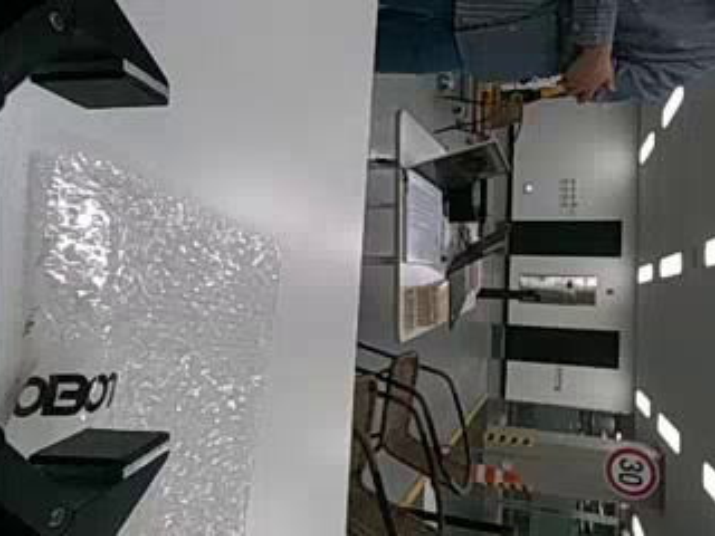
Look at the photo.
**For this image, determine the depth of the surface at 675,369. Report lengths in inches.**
The surface at 675,369 sits about 236.0 inches away.

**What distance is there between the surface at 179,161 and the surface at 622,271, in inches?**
Close to 376.7 inches.

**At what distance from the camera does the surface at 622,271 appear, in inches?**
I'd say 335.7 inches.

